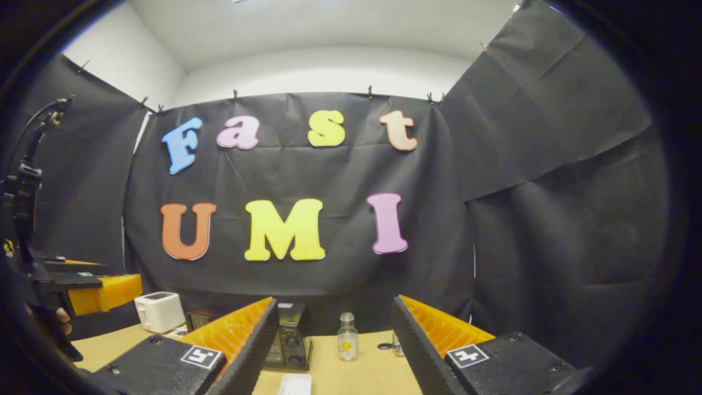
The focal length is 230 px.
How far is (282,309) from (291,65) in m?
2.51

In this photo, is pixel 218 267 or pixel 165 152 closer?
pixel 218 267

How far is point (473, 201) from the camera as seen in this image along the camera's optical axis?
3.498 feet

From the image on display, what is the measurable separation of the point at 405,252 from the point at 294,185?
0.66 m

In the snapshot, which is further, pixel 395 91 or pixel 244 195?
pixel 395 91

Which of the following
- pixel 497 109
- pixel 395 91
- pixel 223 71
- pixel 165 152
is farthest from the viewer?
pixel 223 71

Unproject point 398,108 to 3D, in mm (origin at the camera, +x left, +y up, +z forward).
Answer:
(-318, 666, 1364)

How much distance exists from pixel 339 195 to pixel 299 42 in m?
2.41

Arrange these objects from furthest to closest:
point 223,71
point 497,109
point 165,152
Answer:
point 223,71 > point 165,152 > point 497,109

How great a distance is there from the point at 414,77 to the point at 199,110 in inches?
82.27

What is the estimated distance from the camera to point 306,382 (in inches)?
15.15

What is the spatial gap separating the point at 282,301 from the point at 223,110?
132.1cm

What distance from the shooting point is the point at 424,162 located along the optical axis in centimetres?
120.2

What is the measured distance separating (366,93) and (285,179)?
90.4 cm

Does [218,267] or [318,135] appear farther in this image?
[318,135]

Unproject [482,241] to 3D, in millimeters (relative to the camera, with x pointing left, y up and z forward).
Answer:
(-662, -233, 972)

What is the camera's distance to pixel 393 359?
0.52 metres

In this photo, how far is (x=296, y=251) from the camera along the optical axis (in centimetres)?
97.7

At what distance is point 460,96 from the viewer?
1141mm

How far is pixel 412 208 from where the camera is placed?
1.11m

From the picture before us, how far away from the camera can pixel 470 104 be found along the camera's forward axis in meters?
1.05

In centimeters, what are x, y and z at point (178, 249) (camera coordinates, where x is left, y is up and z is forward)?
(85.9, -28.0, 85.6)

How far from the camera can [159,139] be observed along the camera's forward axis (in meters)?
1.04
